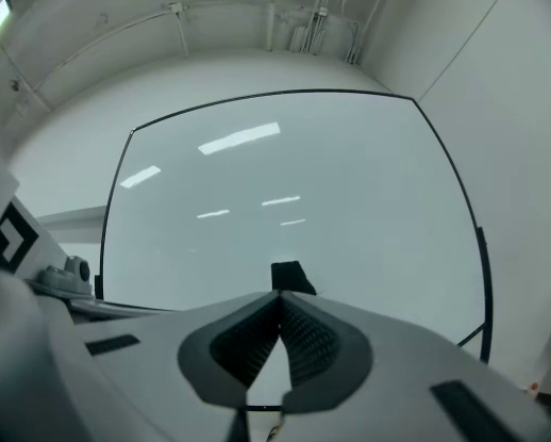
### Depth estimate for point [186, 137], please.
17.3 inches

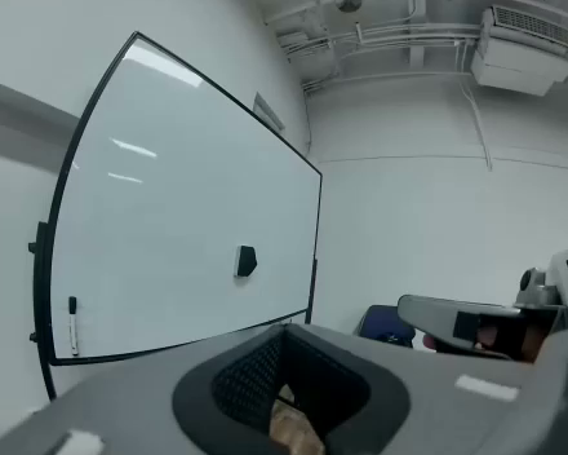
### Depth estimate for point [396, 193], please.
62.9 inches

